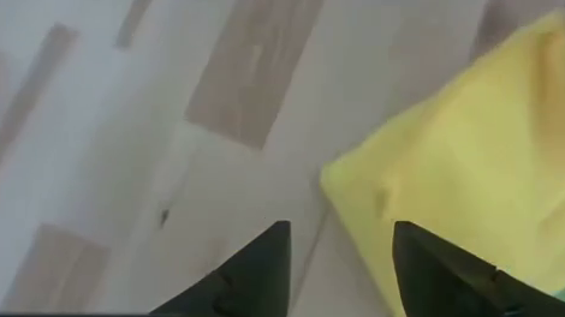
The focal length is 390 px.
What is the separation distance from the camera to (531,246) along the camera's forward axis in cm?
16.3

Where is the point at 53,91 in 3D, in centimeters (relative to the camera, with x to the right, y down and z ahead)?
(-12.1, -3.5, 21.4)

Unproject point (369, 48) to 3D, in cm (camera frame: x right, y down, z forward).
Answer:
(4.8, -6.0, 21.3)

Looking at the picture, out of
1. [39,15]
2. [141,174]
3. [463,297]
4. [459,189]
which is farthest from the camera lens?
[39,15]

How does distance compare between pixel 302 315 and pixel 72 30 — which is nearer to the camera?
pixel 302 315

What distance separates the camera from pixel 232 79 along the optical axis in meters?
0.212

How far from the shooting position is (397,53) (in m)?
0.212

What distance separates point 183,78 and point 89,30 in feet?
0.195

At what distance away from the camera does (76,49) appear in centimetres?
21.8

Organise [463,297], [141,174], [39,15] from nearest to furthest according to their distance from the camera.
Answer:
[463,297] < [141,174] < [39,15]

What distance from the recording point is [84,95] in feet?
0.698

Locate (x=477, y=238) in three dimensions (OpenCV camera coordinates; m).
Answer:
(0.087, 0.035, 0.167)

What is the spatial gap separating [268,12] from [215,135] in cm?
7.5

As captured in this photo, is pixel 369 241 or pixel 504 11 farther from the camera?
pixel 504 11

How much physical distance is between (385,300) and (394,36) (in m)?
0.140

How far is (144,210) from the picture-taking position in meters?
0.199

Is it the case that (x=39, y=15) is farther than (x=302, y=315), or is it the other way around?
(x=39, y=15)

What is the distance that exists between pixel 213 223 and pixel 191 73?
0.265ft

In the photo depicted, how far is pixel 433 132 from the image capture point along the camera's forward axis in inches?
6.83

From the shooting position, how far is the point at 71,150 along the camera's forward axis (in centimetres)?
20.7

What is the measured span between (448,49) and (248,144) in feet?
0.400

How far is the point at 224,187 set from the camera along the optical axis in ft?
0.657

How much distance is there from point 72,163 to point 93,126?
2.2 centimetres
